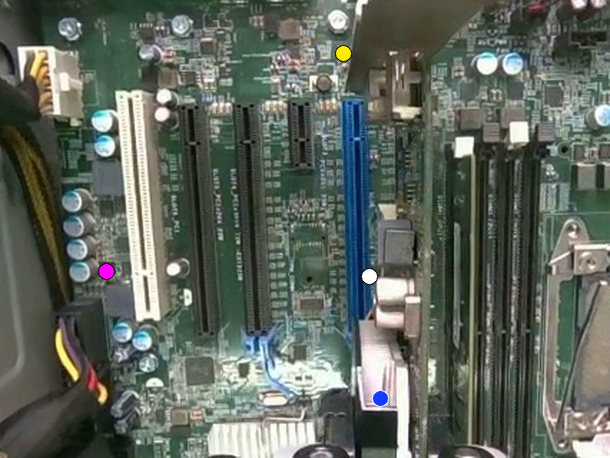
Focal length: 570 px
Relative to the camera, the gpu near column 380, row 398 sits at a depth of 12.5 cm.
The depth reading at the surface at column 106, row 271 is 23.1 cm.
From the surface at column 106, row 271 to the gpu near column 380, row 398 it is 14.5 cm.
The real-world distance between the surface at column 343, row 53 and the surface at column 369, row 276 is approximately 8.7 cm.
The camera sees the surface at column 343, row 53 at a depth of 21.7 cm.
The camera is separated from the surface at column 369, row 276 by 22.2 cm.
